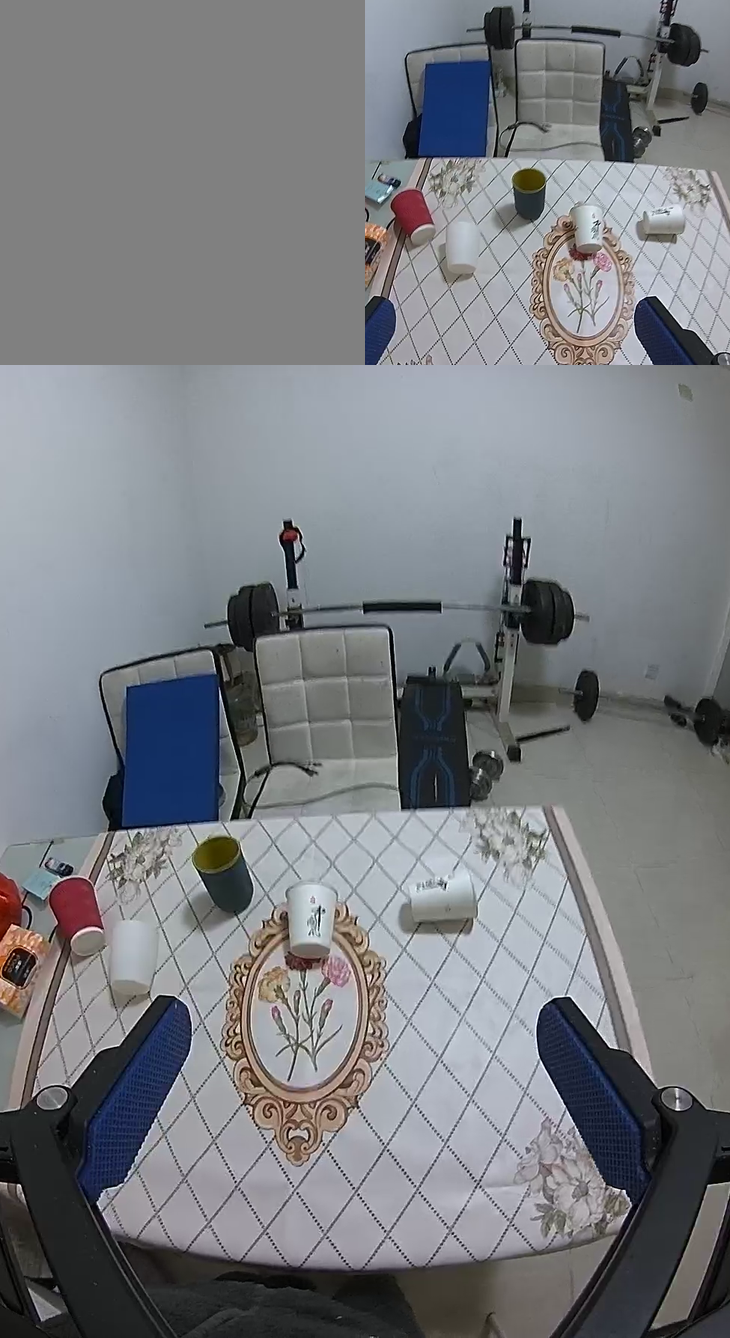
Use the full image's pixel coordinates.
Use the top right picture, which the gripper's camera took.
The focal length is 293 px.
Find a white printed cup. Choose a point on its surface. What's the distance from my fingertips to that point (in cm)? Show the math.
Where the fingertips would meet: at (512, 288), depth ≈ 13.1 cm
White printed cup: at (587, 228), depth ≈ 57.1 cm
Ahead = object depth − fingertip depth = 57.1 − 13.1 = 44.0 cm
Right of the fingertips ≈ 15.0 cm
Down from the fingertips ≈ -0.2 cm
Straight-line distance = √(ahead² + right² + down²) = √(44.0² + 15.0² + (-0.2)²) = 46.5 cm
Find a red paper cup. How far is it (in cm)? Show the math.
Position in the image: (412, 215)
Opposite edges: (402, 191), (424, 244)
Apparent span = √((424 − 402)² + (244 − 191)²) = 57 px
Actual span ≈ 12.8 cm
Depth = focal length × actual span / apparent span = 293 × 12.8 / 57 = 65.8 cm
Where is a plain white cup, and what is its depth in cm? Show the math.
Position in the image: (462, 247)
Opposite edges: (463, 221), (463, 274)
Apparent span = 274 − 221 = 53 px
Actual span ≈ 10.6 cm
Depth = focal length × actual span / apparent span = 293 × 10.6 / 53 = 58.6 cm
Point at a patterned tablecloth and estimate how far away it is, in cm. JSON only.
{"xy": [511, 341], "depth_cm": 49.9}
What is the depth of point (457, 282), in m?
0.577
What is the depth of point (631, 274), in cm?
56.4
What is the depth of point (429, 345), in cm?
49.9
